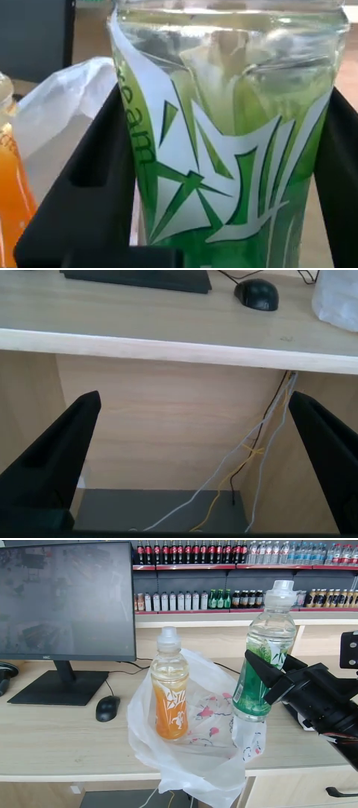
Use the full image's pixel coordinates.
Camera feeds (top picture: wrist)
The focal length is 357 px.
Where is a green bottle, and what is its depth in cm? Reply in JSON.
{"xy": [225, 116], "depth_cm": 7.8}
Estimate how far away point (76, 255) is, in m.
0.062
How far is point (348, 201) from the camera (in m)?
0.081
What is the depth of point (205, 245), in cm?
9.1
